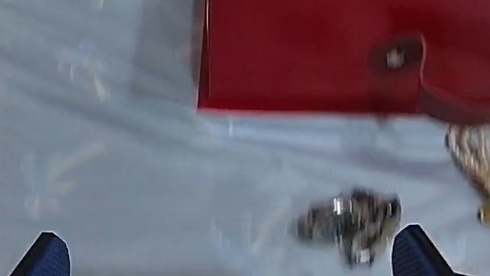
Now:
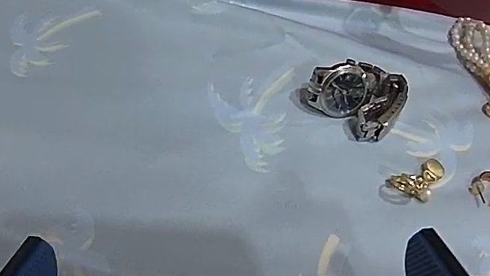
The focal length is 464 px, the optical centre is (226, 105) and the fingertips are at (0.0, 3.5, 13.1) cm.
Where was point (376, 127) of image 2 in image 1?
[370, 252]
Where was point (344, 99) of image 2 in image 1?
[339, 229]
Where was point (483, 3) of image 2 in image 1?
[478, 113]
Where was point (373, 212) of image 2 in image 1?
out of view
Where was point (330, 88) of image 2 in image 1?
[325, 220]
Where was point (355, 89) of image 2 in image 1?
[349, 218]
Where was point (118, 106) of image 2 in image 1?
[127, 250]
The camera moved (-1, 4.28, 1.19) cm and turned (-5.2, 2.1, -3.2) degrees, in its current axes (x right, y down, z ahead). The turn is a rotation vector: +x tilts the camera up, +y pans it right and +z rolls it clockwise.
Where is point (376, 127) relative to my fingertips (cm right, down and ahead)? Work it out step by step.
In image 1: (370, 252)
Lens distortion: too large to triangulate
Depth ~ 18.6 cm
Right of the camera ~ 6.2 cm
Down from the camera ~ 0.9 cm
From the fingertips = (right, down, depth) - fingertips = (6.2, 0.9, 18.6) - (0.0, 3.5, 13.1) = (6.2, -2.6, 5.5) cm
Is that point where the fingertips would close? no
